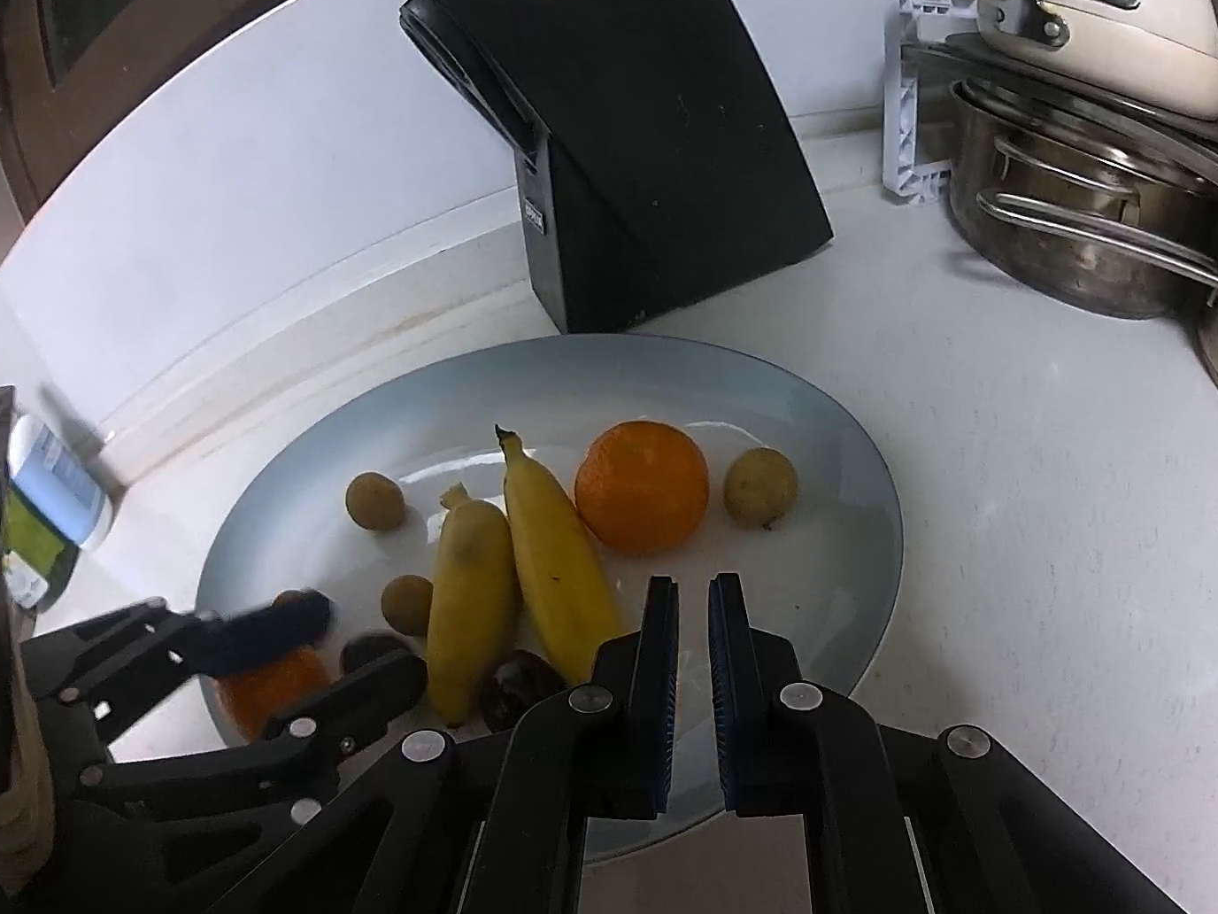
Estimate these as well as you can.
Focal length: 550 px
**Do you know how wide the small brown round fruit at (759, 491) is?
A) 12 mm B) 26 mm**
B

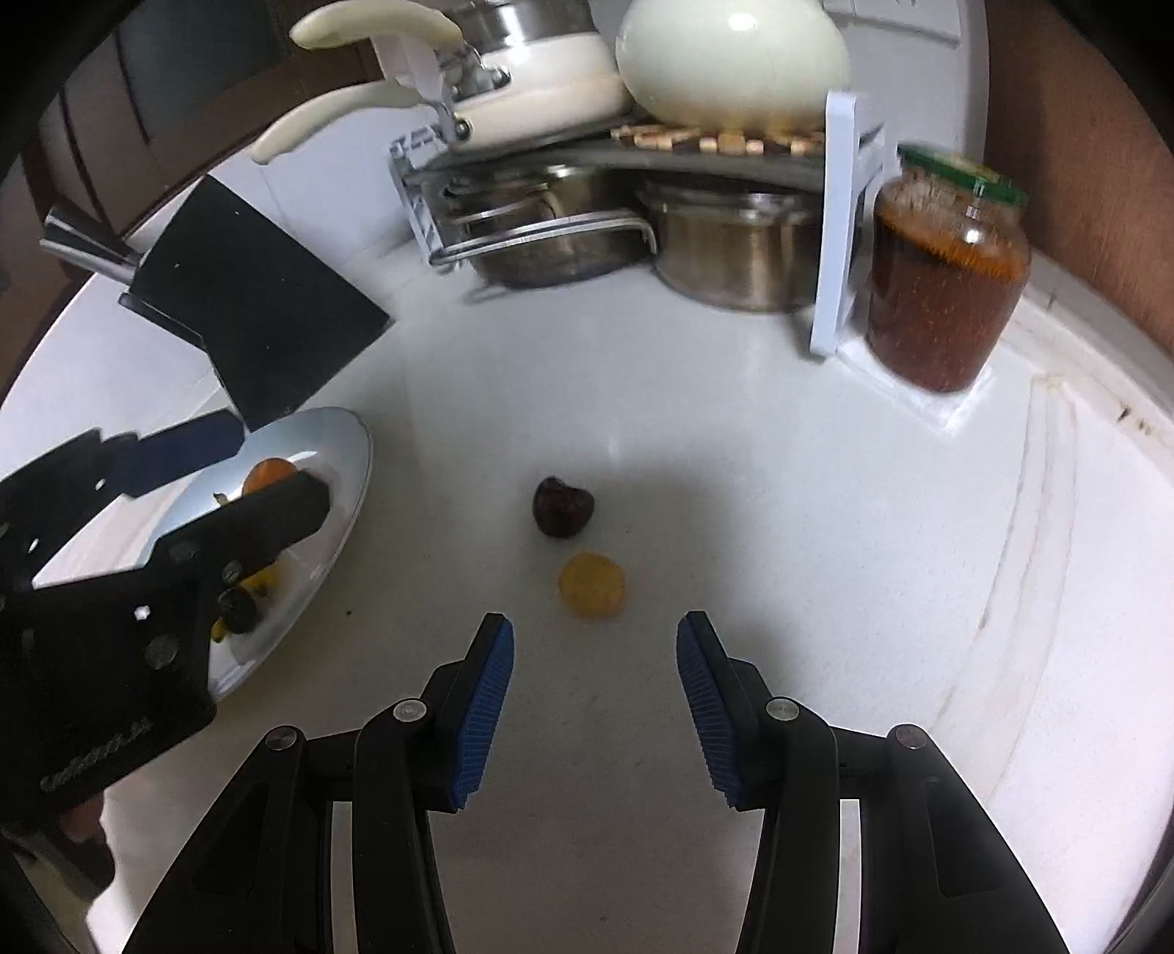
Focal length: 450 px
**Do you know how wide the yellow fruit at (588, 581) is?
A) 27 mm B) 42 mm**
A

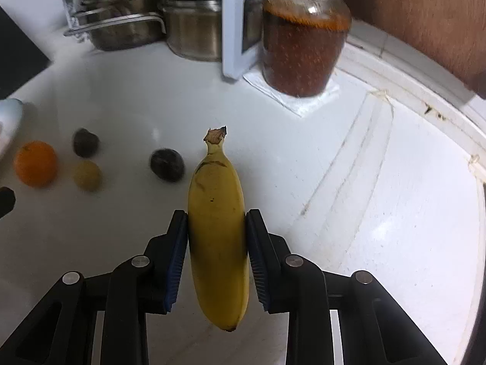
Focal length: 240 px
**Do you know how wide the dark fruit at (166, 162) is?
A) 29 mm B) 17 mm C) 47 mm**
A

